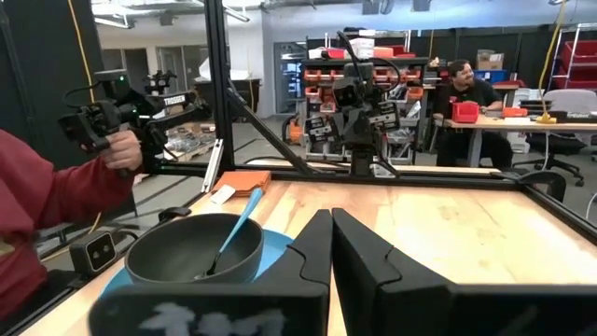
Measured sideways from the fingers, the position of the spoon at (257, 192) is 68 millimetres to the left.
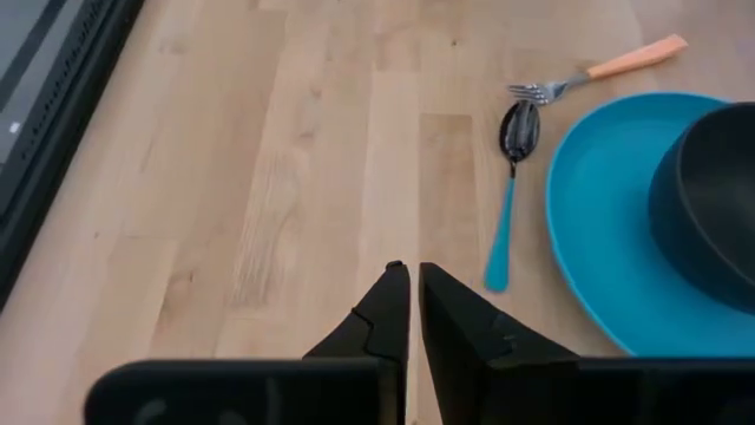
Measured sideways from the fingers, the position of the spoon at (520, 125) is 110 millimetres to the right.
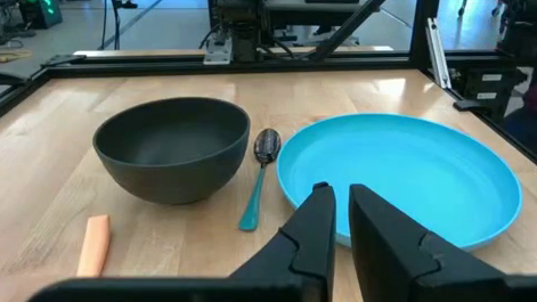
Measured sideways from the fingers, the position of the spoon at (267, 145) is 64 millimetres to the left.
